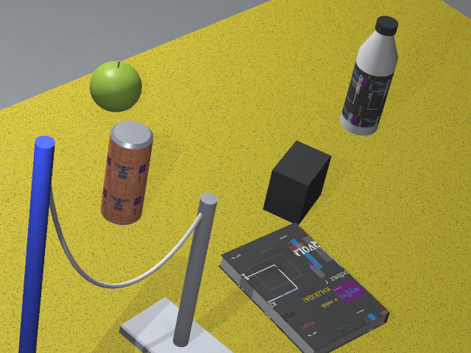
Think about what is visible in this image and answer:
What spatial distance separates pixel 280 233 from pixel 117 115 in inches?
12.47

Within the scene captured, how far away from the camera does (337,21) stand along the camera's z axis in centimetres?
207.0

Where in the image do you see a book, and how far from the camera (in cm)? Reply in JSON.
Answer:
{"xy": [303, 290], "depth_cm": 156.6}

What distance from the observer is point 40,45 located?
3490 millimetres

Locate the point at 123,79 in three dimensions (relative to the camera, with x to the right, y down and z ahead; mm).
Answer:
(-154, -132, 1758)

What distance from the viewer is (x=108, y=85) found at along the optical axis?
1754 millimetres

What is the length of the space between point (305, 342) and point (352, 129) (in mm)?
439

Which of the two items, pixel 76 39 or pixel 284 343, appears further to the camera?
pixel 76 39

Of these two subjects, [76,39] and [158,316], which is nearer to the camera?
[158,316]

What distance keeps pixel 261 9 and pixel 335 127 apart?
0.303 meters

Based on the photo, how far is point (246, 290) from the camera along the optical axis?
1.571m

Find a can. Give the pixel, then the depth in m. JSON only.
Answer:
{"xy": [126, 172], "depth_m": 1.567}

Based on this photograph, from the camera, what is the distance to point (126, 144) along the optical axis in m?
1.543

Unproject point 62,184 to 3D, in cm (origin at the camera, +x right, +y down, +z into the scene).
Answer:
(-22.5, 1.1, 166.9)

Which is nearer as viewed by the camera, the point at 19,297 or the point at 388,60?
the point at 19,297

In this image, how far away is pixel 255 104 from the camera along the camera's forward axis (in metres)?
1.866

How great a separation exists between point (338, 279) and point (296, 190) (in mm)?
134

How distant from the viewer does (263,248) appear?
1609 millimetres

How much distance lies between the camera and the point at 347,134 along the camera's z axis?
72.74 inches
